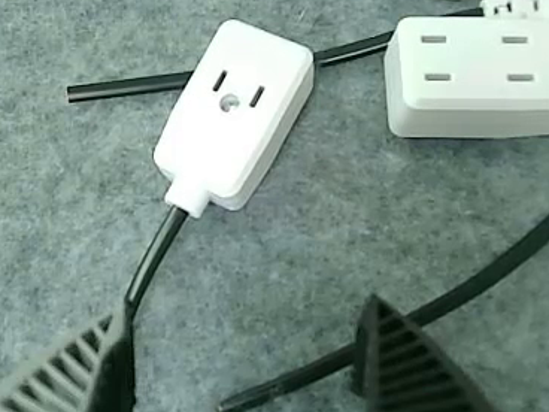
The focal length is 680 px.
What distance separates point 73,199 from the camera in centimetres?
20.2

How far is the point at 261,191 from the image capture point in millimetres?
200

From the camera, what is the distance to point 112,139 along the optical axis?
20.8 cm

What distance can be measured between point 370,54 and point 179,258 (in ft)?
0.281

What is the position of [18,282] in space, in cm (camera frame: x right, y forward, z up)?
(-7.6, 19.5, -2.3)

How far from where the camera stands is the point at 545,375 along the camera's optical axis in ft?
0.626

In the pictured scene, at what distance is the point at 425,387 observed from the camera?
115mm

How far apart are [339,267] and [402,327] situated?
6.3 cm

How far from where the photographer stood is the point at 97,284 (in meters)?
0.196

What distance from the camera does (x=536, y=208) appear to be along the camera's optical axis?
0.201 metres

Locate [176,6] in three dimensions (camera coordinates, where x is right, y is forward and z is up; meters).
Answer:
(-0.032, 0.220, 0.066)

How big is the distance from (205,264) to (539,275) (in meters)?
0.092

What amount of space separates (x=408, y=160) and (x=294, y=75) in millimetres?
43

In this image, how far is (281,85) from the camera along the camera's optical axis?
188 millimetres

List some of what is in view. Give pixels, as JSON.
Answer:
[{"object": "thin black cord", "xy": [285, 388]}]
